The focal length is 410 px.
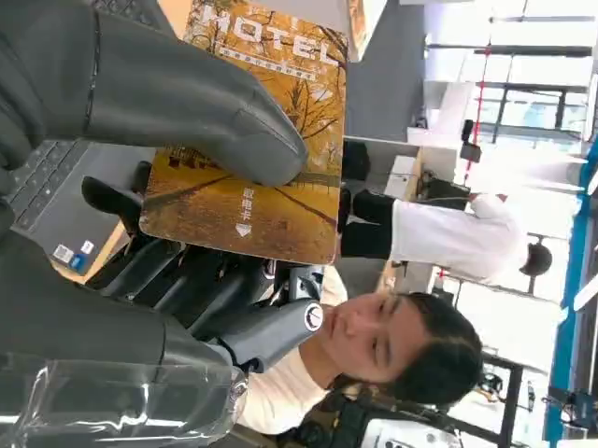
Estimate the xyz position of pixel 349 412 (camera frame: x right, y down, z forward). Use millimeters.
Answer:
(229, 853, 1821)

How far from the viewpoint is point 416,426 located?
170.8 cm

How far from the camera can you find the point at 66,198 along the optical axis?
49.0 centimetres

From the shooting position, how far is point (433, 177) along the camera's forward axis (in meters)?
2.977

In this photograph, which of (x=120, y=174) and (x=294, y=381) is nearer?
(x=120, y=174)

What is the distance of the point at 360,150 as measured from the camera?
10.390ft

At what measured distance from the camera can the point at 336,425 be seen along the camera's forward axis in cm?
184.0

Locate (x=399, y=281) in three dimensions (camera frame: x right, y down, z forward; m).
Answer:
(0.701, 0.403, 2.845)

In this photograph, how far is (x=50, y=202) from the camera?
0.472 metres

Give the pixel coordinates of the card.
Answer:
(286, 219)

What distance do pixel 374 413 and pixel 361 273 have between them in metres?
1.110

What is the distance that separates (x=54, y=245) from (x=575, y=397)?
4.198 m

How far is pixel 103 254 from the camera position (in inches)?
22.27

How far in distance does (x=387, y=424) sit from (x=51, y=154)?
5.593 ft

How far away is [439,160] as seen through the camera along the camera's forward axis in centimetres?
289.2

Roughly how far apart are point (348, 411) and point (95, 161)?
1678 millimetres
